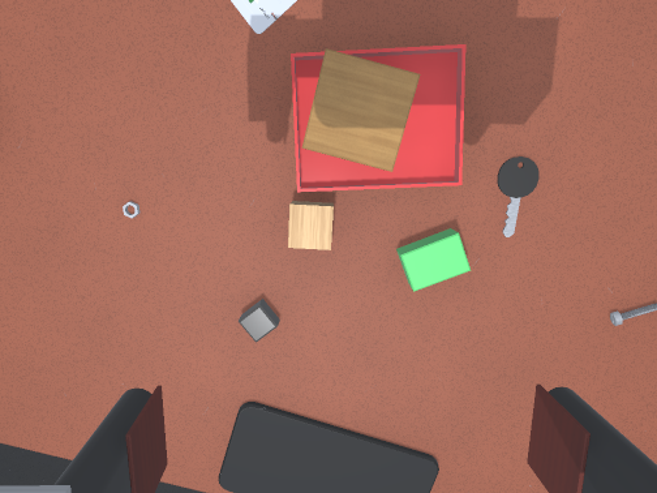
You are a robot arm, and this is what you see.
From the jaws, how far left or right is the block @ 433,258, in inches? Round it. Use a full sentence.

Compared with the fingertips, the block @ 433,258 sits off to the side by 3 inches right.

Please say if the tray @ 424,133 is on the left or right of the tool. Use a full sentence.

To grasp the tray @ 424,133, the jaws have to slide right.

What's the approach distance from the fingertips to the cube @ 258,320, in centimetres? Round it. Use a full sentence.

The along-axis distance from the fingertips to the cube @ 258,320 works out to 25 centimetres.

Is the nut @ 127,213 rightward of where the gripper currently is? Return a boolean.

false

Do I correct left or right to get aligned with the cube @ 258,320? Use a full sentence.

From the hand's current position, the cube @ 258,320 is to the left.

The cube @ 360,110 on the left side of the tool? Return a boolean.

false

